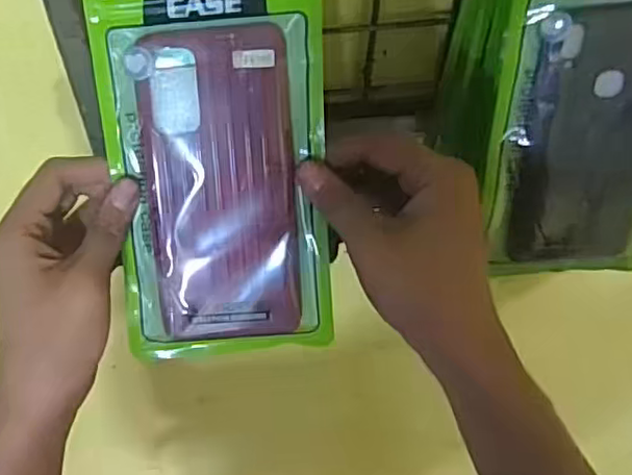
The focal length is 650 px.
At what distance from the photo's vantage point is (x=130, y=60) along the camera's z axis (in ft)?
1.018

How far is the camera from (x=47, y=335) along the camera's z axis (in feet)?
0.952

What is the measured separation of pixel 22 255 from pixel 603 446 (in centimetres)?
135.8

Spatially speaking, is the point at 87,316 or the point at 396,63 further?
the point at 396,63

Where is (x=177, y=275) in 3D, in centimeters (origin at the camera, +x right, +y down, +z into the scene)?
(-7.4, 2.0, 34.2)

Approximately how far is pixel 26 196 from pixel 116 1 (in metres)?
0.106

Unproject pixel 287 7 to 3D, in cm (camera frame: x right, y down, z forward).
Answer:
(-1.4, -11.0, 31.5)

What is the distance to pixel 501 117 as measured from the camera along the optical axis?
385mm

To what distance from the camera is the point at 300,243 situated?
1.137ft

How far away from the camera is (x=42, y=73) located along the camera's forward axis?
43.2 cm

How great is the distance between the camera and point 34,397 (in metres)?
0.290

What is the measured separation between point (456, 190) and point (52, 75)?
0.943 ft

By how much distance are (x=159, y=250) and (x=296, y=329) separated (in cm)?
8.5

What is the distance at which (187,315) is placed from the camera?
346mm

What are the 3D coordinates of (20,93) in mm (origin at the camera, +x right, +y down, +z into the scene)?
(-210, -103, 441)

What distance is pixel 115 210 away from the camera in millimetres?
324

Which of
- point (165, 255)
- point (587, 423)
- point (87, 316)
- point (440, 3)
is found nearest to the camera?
point (87, 316)

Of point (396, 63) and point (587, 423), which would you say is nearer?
point (396, 63)

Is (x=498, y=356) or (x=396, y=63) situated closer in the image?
(x=498, y=356)

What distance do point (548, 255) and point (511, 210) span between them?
0.140 ft

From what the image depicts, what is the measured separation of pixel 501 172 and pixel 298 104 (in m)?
0.140

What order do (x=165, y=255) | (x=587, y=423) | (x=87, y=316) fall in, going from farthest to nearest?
(x=587, y=423) > (x=165, y=255) > (x=87, y=316)

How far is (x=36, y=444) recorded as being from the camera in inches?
11.55
